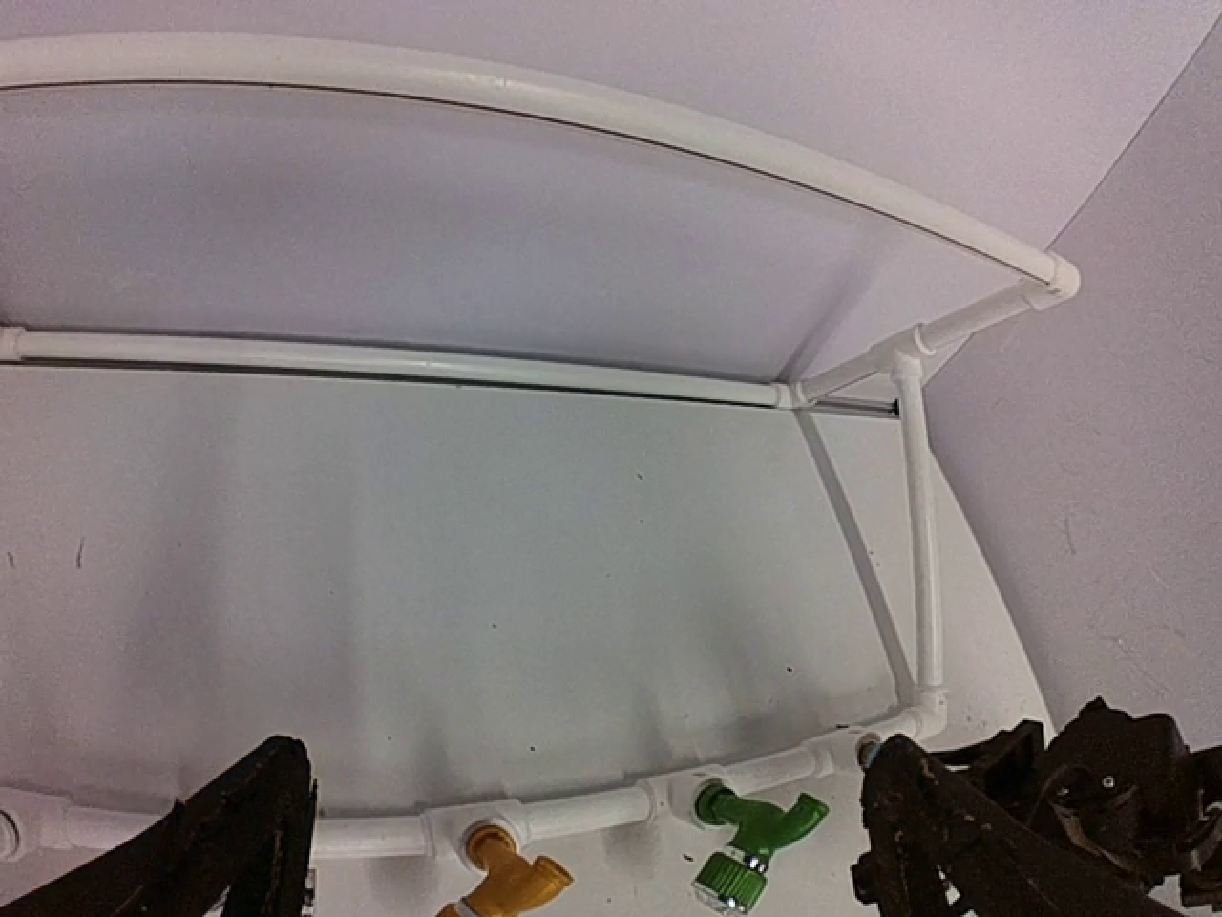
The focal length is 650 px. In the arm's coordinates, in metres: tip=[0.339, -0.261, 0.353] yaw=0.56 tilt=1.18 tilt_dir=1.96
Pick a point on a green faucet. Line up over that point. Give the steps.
Green faucet: at (732, 879)
Where the gripper would land: (384, 860)
Offset right in the picture: about 0.174 m
Offset up in the picture: about -0.009 m
Picture right, in the arm's axes = (cos(yaw), sin(yaw)) = (cos(0.56), sin(0.56)) = (0.847, 0.531)
Picture up, in the arm's axes = (-sin(yaw), cos(yaw)) = (-0.531, 0.847)
Move = offset right * picture right + offset up * picture up = 0.174 * (0.847, 0.531) + (-0.009) * (-0.531, 0.847) = (0.152, 0.085) m
Goal = tip + move = (0.339, -0.261) + (0.152, 0.085) = (0.491, -0.176) m
Length of the move = sqrt(0.152^2 + 0.085^2) = 0.174 m
Already lined up (within 0.02 m)? 0.174 >= 0.02, so no
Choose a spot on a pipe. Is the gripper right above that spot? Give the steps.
Pipe: at (184, 67)
Where the gripper would land: (384, 860)
Offset right in the picture: about -0.173 m
Offset up in the picture: about 0.221 m
Picture right, in the arm's axes = (cos(yaw), sin(yaw)) = (cos(0.56), sin(0.56)) = (0.847, 0.531)
Picture up, in the arm's axes = (-sin(yaw), cos(yaw)) = (-0.531, 0.847)
Move = offset right * picture right + offset up * picture up = -0.173 * (0.847, 0.531) + 0.221 * (-0.531, 0.847) = (-0.264, 0.095) m
Goal = tip + move = (0.339, -0.261) + (-0.264, 0.095) = (0.075, -0.166) m
Length of the move = sqrt((-0.264)^2 + 0.095^2) = 0.281 m
Lined up (within 0.02 m)? 0.281 >= 0.02, so no
